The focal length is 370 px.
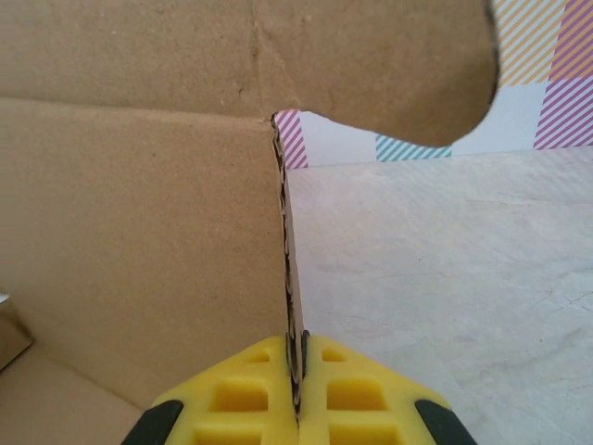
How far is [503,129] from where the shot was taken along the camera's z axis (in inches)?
15.96

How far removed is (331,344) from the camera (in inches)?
3.32

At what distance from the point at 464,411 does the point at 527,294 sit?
108 millimetres

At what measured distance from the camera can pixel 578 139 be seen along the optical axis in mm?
399

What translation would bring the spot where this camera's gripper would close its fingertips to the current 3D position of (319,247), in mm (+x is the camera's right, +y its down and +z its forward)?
(25, -12, 262)

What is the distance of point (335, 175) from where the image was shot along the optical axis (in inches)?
17.71

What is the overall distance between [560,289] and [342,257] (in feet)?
0.554

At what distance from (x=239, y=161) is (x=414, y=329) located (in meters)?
0.227

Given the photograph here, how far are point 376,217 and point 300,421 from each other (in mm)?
330

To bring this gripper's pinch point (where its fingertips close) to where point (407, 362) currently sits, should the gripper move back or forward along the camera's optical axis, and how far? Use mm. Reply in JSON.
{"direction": "forward", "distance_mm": 154}

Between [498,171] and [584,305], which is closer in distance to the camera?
[584,305]

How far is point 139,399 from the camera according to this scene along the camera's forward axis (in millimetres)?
234

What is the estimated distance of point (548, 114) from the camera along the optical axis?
0.388 m

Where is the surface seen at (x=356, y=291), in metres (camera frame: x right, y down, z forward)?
(0.053, 0.056, 0.303)

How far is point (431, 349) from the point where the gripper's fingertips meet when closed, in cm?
19.1

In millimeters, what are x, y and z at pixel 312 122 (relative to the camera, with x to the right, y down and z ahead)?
(25, -121, 437)

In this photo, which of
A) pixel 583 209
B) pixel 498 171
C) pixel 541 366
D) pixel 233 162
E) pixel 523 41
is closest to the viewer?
pixel 233 162

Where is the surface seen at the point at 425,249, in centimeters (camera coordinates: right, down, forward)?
(11.9, 2.3, 32.4)

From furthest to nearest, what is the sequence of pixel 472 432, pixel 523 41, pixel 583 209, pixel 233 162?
pixel 523 41 > pixel 583 209 > pixel 472 432 > pixel 233 162

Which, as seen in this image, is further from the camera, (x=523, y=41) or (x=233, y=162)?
(x=523, y=41)

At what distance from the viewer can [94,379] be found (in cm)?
26.1

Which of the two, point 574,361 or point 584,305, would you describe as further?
point 584,305

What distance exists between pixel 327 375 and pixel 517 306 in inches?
9.92

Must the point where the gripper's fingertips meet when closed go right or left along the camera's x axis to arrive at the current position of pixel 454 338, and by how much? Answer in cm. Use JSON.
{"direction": "right", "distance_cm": 11.2}

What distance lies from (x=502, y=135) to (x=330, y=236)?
0.236 metres

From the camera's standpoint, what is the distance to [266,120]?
0.076 meters

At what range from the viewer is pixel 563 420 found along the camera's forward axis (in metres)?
0.203
